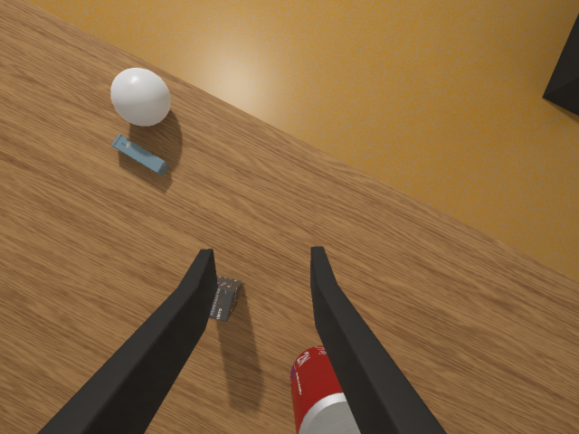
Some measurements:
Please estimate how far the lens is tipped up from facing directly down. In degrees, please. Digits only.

6

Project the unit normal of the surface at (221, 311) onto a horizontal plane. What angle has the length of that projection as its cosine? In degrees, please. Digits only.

90

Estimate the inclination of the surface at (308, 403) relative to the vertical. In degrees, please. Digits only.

1

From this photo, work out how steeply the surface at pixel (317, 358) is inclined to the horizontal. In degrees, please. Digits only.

90

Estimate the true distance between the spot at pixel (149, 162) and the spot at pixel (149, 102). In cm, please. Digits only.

6

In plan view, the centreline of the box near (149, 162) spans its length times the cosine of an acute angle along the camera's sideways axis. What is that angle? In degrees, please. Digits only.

31

